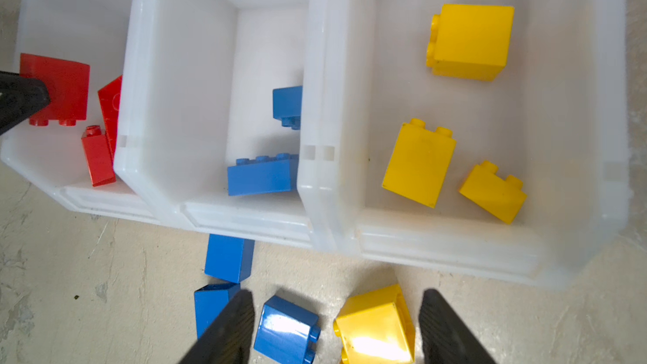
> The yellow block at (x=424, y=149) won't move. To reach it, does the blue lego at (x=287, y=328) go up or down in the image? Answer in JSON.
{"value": "up"}
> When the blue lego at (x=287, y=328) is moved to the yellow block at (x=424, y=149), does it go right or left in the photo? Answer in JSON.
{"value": "right"}
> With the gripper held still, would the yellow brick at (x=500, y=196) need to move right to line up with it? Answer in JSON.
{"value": false}
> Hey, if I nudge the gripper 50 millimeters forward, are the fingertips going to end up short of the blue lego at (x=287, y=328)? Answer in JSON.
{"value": true}
